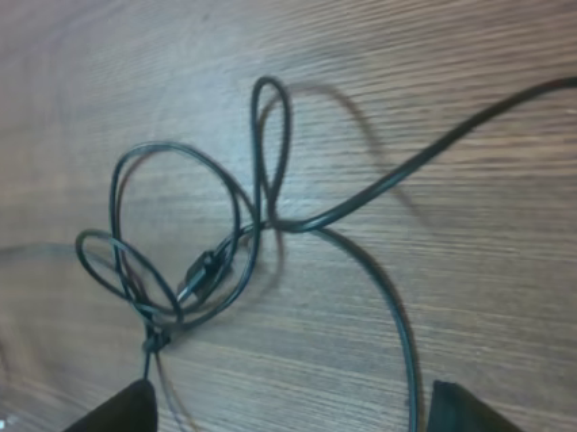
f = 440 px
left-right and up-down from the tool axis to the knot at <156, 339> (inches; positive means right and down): [-3, 3]
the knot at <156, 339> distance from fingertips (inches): 7
